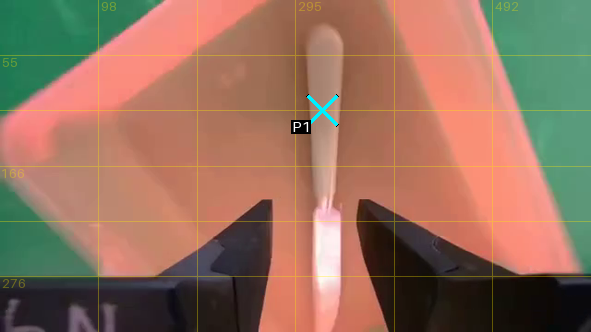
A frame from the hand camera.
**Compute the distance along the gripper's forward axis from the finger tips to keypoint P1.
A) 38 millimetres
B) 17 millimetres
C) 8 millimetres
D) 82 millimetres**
D

